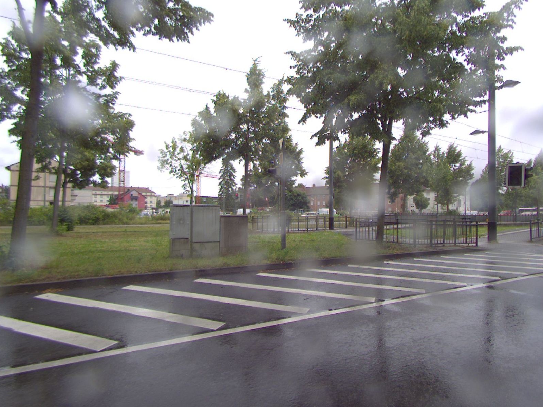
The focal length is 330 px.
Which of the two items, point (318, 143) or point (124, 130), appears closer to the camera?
point (318, 143)

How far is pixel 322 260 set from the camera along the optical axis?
852cm

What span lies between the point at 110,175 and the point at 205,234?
21.7 m

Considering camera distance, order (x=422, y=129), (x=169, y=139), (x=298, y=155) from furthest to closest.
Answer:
(x=298, y=155) → (x=169, y=139) → (x=422, y=129)

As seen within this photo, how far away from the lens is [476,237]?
15513mm

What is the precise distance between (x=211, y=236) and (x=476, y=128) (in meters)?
13.4

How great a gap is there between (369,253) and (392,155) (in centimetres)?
3960

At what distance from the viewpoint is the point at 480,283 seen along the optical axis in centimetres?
664

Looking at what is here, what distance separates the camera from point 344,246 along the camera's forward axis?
11029 mm

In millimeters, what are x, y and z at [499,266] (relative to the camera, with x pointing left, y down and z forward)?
(-5772, 1526, 8390)

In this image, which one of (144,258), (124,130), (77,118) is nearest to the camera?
(144,258)

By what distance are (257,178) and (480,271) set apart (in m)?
28.7

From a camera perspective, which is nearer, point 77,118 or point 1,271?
point 1,271

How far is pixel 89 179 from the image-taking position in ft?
90.1

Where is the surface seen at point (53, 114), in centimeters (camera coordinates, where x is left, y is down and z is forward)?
(1032, -405, 1598)

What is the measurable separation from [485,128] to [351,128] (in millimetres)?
9778

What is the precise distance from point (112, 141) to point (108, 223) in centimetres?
2145

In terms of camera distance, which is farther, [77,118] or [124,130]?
[77,118]

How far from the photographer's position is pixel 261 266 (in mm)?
7609

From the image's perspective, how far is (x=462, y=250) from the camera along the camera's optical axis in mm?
11278

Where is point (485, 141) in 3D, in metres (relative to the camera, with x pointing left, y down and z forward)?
(-9.59, -2.68, 14.91)

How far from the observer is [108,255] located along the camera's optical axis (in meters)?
9.03

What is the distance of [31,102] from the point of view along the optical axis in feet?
22.5
